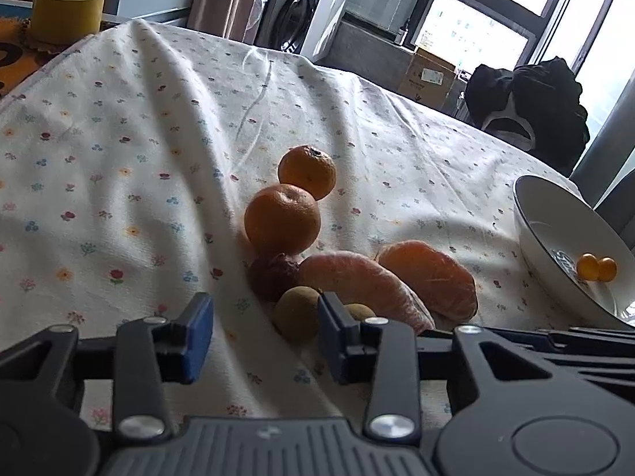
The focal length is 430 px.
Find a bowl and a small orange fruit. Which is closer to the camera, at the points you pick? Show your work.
Bowl: at (557, 228), depth: about 38.1 cm
Small orange fruit: at (308, 168), depth: about 27.8 cm
Depths: 27.8 < 38.1
Closer: small orange fruit
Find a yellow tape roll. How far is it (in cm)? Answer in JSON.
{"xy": [65, 10], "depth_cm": 36.4}
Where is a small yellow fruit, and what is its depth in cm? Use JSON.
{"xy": [586, 267], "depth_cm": 32.1}
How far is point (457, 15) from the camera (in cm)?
245.0
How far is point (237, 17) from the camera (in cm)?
125.3
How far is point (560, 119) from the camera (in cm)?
105.5
